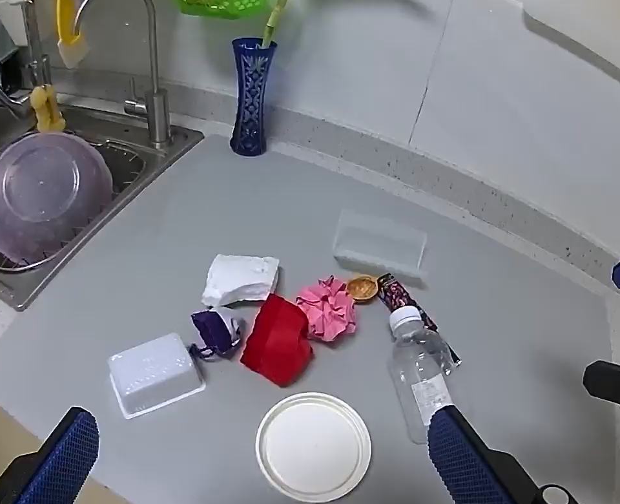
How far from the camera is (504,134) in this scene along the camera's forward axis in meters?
0.49

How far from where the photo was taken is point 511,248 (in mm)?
551

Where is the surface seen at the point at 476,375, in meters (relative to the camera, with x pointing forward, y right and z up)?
(0.386, 0.183, -0.126)

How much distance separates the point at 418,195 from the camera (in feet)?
1.94

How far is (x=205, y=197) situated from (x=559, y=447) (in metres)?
0.53

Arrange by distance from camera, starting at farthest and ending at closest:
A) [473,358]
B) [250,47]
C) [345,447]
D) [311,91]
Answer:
[311,91], [250,47], [473,358], [345,447]

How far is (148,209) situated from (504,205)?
50.7 cm

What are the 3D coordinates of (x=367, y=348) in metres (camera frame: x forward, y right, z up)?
(0.387, 0.059, -0.095)

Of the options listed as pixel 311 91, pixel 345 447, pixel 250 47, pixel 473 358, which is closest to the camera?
pixel 345 447

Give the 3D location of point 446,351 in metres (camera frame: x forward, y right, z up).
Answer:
(0.388, 0.144, -0.100)

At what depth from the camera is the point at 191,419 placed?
11.99 inches

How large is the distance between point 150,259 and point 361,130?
355 millimetres

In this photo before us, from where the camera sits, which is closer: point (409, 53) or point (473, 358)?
point (473, 358)

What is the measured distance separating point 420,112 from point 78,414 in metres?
0.55

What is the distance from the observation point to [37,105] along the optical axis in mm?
496

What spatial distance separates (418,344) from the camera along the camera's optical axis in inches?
15.50

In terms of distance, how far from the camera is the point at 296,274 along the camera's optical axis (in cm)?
43.9

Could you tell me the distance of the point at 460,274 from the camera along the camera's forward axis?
48.8 centimetres

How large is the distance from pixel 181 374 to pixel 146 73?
578 mm

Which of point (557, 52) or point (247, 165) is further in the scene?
point (247, 165)

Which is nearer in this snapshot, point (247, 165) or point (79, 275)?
point (79, 275)

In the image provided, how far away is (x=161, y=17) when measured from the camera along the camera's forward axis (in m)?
0.55

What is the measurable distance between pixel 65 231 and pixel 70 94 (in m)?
0.46
